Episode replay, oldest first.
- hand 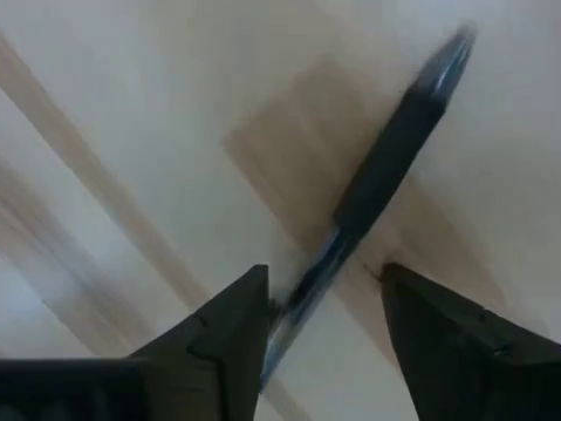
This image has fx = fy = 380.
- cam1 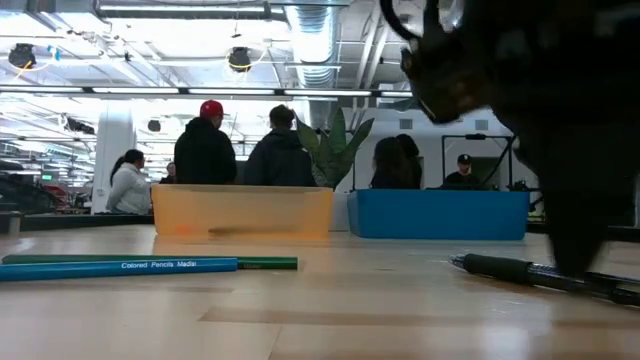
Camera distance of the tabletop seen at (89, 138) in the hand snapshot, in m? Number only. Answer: 0.117
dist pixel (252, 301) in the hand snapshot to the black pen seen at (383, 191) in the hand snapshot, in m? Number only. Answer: 0.046
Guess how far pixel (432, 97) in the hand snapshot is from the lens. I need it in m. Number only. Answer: 0.094
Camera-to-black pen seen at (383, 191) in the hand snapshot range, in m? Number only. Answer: 0.101
